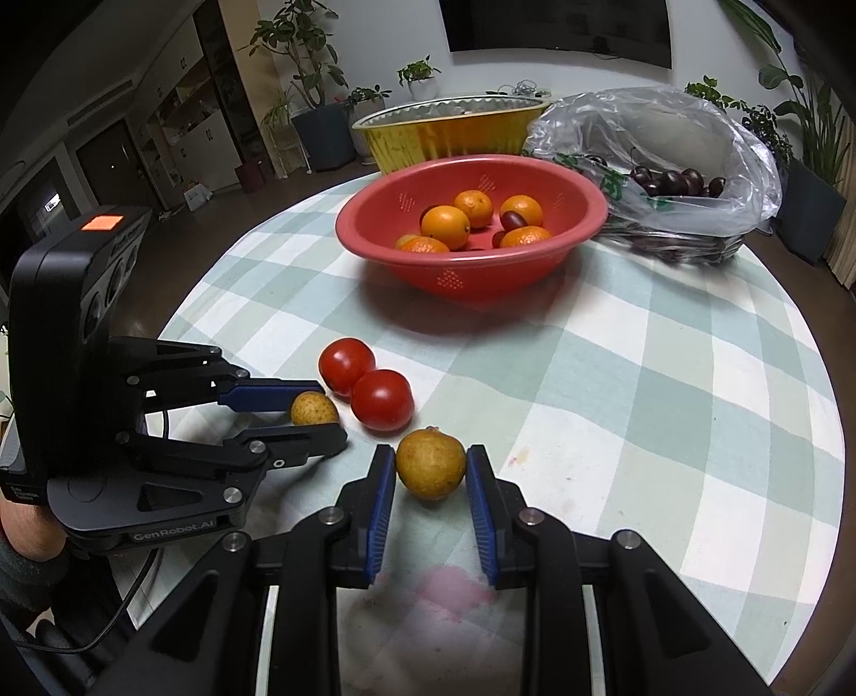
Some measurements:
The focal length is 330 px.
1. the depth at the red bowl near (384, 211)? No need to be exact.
That's 25 cm.
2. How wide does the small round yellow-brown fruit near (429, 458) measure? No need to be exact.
About 3 cm.
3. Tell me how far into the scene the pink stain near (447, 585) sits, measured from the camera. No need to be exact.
Somewhere near 12 cm.
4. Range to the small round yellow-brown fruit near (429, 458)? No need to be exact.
11 cm from the camera.
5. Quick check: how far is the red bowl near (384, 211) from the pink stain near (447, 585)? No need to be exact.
Approximately 27 cm.
